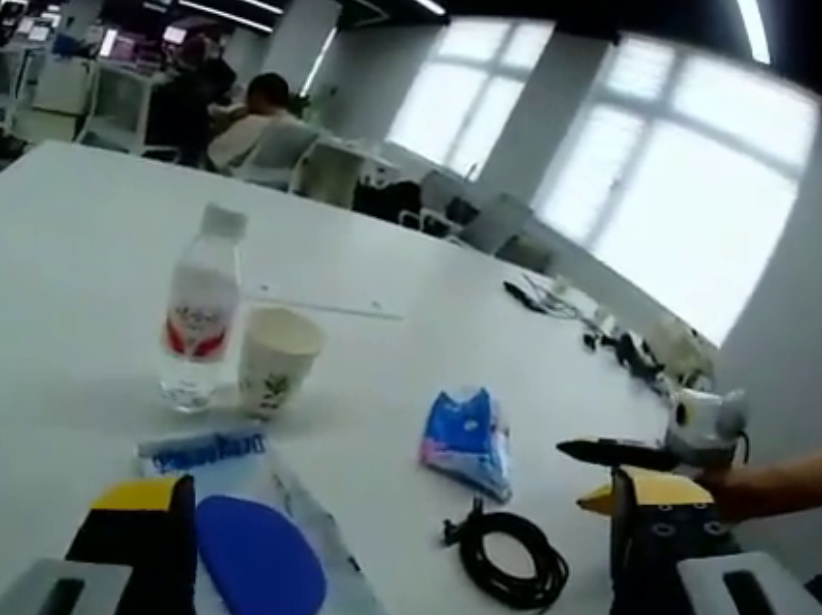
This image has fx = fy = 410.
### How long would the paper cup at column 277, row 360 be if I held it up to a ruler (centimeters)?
10.0cm.

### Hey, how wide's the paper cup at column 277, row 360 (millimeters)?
60mm.

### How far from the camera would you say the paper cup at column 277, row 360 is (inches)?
12.4in.

